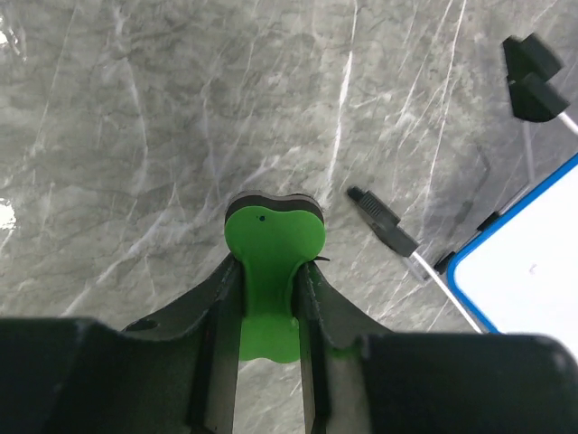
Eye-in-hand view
Of pixel (21, 92) and pixel (223, 158), the shallower in depth is pixel (21, 92).
By my estimate, pixel (88, 397) is 3.6 cm from the camera.
The range from the camera to pixel (87, 301) is 19.3 cm.
Pixel (161, 204) appears at a camera distance of 19.4 cm.
The range from the camera to pixel (220, 69) is 18.2 cm.
By my estimate, pixel (452, 323) is 44.2 cm from the camera.
Pixel (223, 158) lies at a distance from pixel (452, 323) of about 38.0 cm.
Measured point to point, pixel (87, 301) and pixel (21, 92) are 10.9 cm apart.
